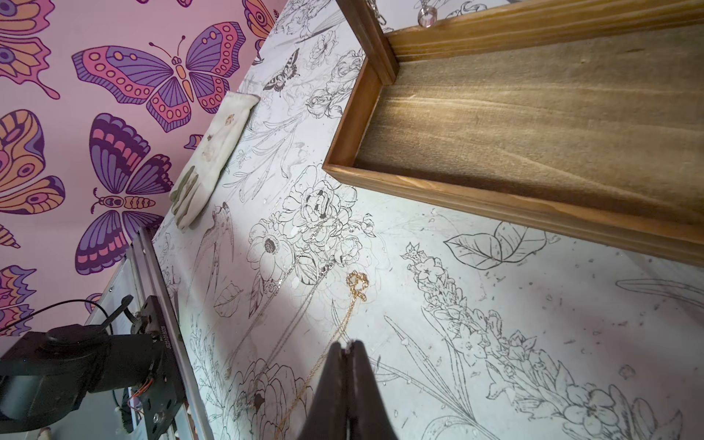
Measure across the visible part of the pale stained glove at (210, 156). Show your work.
Physical span ~ 25.1 cm
Edge pixels: (176, 221), (243, 93)
Span in pixels = sqrt((243 - 176)**2 + (221 - 93)**2) = 144 px
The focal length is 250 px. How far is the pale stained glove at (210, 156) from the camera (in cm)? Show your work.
Distance from the camera = focal length * physical span / span in pixels = 250 * 25.1 / 144 = 43.6 cm
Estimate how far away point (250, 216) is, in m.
0.354
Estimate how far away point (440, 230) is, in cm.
20.6
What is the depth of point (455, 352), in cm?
17.5
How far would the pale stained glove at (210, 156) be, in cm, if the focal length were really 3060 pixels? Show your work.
Distance from the camera = focal length * physical span / span in pixels = 3060 * 25.1 / 144 = 533.4 cm
